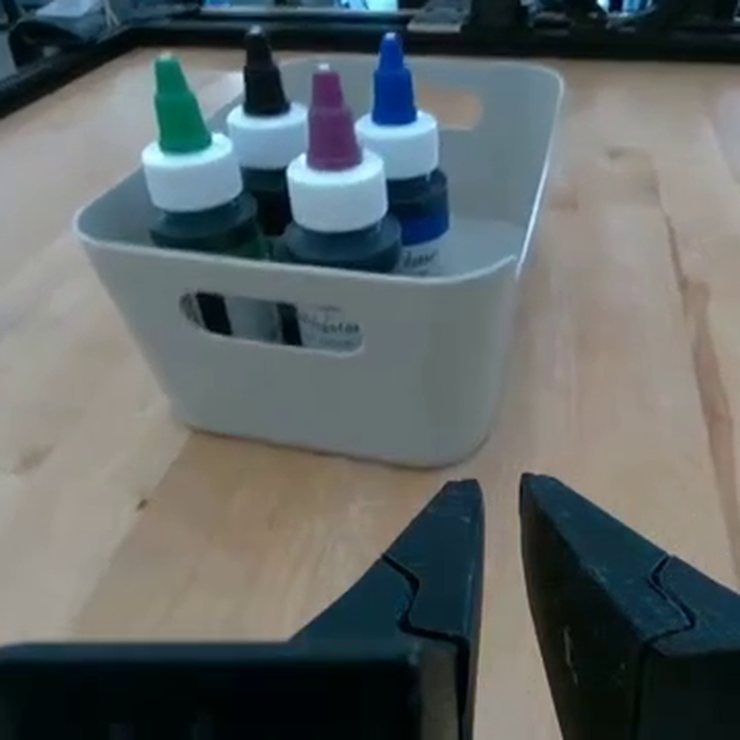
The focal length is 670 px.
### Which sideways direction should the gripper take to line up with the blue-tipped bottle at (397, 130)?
Left

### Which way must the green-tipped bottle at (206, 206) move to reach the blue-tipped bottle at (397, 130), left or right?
Right

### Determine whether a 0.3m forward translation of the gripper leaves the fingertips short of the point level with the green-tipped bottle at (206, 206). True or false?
False

